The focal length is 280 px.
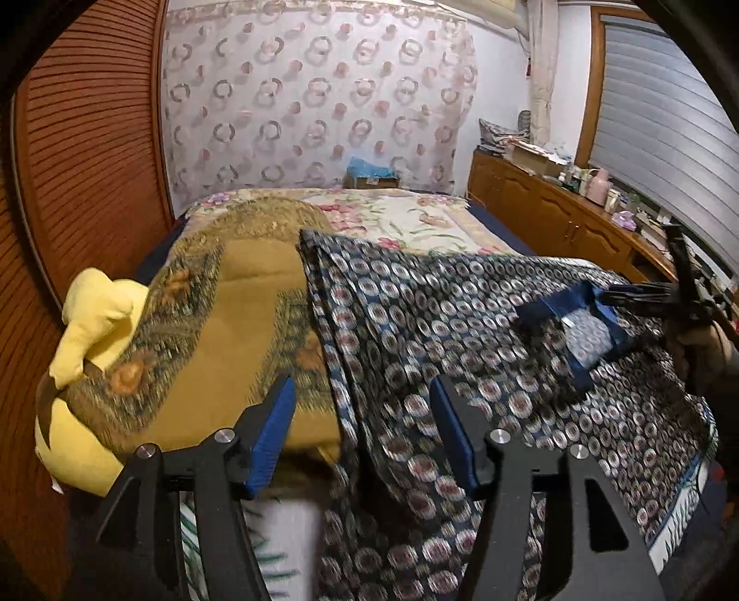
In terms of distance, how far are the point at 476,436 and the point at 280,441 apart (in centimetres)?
6.4

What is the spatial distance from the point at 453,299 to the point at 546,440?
161 mm

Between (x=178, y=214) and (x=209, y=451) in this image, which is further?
(x=178, y=214)

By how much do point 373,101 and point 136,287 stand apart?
189.1cm

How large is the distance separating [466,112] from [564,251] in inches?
50.56

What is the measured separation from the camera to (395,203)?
1.27 m

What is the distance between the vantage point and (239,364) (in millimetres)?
162

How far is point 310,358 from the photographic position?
163 millimetres

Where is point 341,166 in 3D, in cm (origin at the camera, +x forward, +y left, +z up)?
(185.2, 14.7, 102.9)

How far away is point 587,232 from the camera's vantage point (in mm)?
1134

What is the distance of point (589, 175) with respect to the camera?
1224 millimetres

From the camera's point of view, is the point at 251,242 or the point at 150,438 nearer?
the point at 150,438

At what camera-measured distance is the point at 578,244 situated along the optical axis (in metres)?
1.21

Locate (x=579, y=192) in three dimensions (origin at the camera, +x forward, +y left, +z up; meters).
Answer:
(1.340, -1.409, 0.769)

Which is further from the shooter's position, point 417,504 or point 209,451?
point 417,504

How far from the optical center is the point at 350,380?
0.494 ft

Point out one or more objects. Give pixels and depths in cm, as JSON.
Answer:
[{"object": "mustard blanket", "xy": [249, 315], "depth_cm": 19.8}]

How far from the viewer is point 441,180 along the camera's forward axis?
204.8 centimetres
